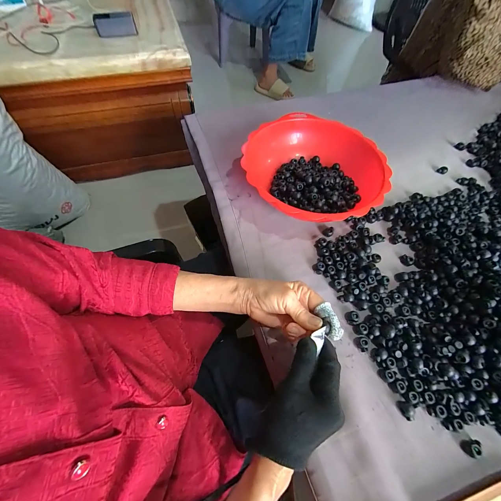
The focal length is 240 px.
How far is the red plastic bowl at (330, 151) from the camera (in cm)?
43.6
